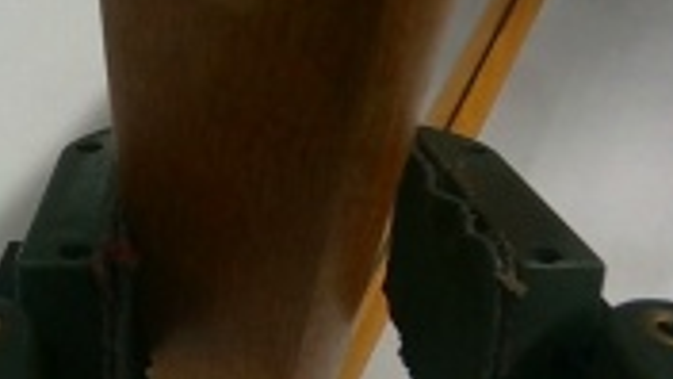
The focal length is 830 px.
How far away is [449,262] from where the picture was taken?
0.085 meters

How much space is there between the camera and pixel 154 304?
0.086m

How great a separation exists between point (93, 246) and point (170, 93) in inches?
0.63

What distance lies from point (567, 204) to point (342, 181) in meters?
0.154

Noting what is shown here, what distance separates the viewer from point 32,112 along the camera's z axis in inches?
7.70

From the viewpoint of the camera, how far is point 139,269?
8.3 centimetres

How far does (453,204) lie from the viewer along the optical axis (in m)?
0.085

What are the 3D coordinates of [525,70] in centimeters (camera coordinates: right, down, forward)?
(5.1, -3.3, 24.2)

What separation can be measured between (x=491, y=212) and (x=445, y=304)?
0.010 meters

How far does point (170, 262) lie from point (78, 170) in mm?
16

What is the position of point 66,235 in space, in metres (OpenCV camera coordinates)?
(-0.025, 0.004, 0.075)

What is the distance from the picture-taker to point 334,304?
0.082 meters

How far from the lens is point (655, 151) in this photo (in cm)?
23.3

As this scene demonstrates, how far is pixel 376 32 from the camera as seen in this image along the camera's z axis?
0.060 metres

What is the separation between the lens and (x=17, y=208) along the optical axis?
0.178 meters

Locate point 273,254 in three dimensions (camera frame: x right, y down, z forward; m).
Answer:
(-0.006, 0.006, 0.076)
